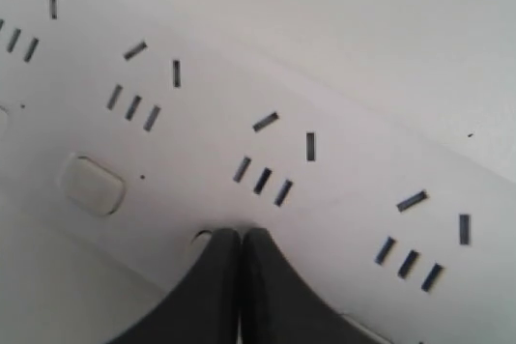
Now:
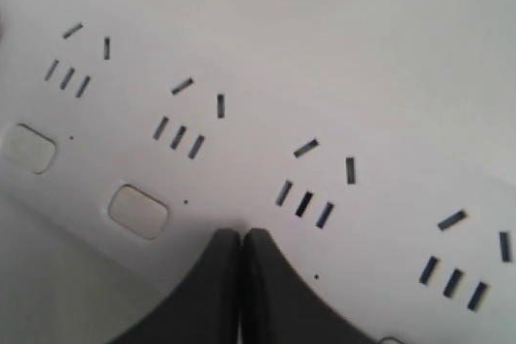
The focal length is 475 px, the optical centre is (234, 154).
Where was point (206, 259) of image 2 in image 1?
on the gripper
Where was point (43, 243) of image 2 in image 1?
out of view
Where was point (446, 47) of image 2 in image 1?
out of view
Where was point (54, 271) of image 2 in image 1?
out of view
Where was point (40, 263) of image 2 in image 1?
out of view
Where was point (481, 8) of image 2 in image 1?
out of view
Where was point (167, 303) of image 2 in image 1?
on the gripper
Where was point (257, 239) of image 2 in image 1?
on the gripper
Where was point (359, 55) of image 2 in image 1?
out of view
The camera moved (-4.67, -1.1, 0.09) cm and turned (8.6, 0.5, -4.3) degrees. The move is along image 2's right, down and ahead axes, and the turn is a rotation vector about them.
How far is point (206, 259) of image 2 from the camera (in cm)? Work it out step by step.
In image 1: it moves with the camera, so can't triangulate
Estimated depth: about 9.8 cm
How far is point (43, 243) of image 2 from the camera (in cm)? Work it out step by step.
In image 1: out of view, so can't triangulate
Estimated depth: about 14.8 cm
